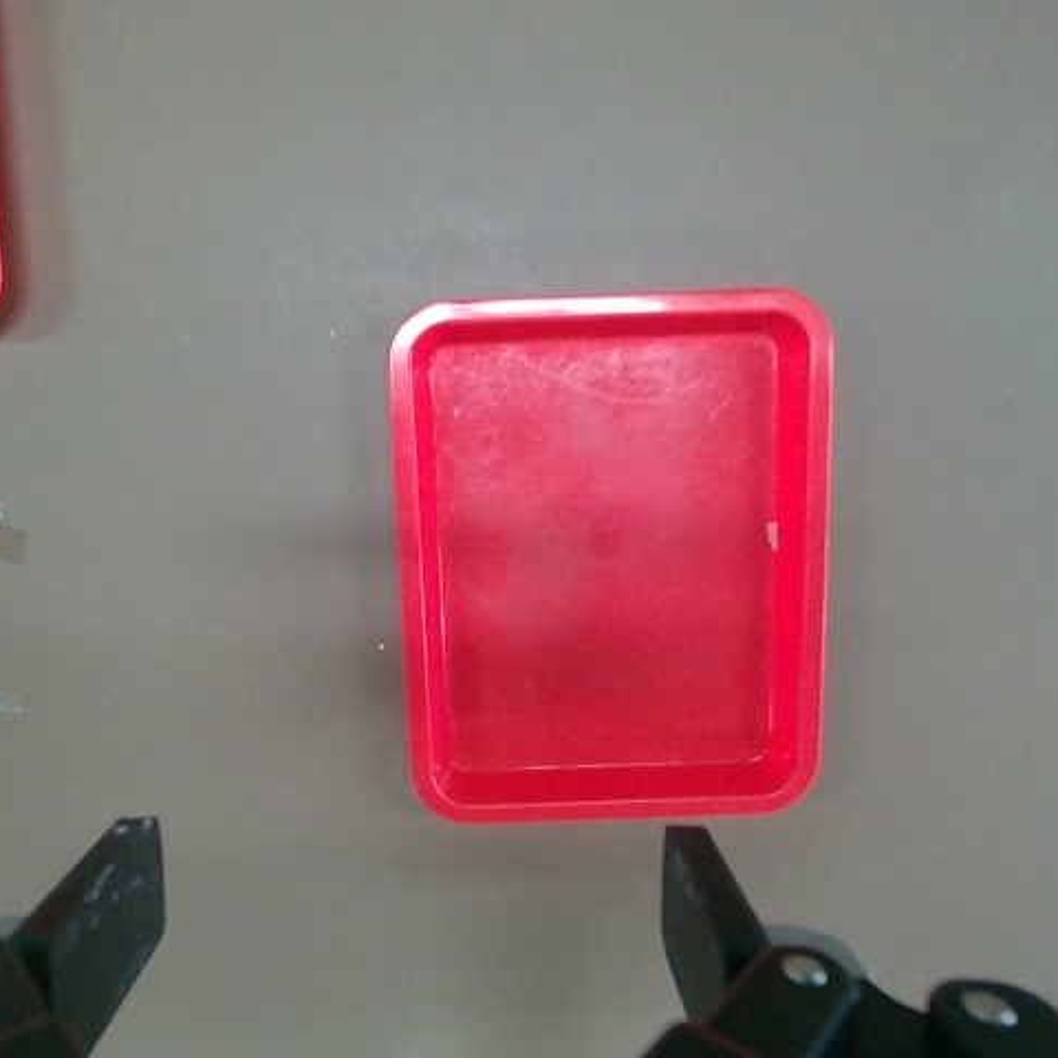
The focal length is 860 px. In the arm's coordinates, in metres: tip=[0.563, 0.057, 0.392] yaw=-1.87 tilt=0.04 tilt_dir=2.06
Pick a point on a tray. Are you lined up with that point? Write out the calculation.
Tray: at (611, 461)
Going straight down, the gripper lands at: (469, 538)
Gap right in the picture ~ 0.092 m
Gap up in the picture ~ 0.049 m
Picture right, in the arm's axes = (cos(yaw), sin(yaw)) = (cos(-1.87), sin(-1.87)) = (-0.295, -0.956)
Picture up, in the arm's axes = (-sin(yaw), cos(yaw)) = (0.956, -0.295)
Move = gap right * picture right + gap up * picture up = 0.092 * (-0.295, -0.956) + 0.049 * (0.956, -0.295) = (0.020, -0.102) m
Target = tip + move = (0.563, 0.057) + (0.020, -0.102) = (0.583, -0.045) m
Length of the move = sqrt(0.020**2 + (-0.102)**2) = 0.104 m
Lined up (within 0.02 m)? 0.104 >= 0.02, so no
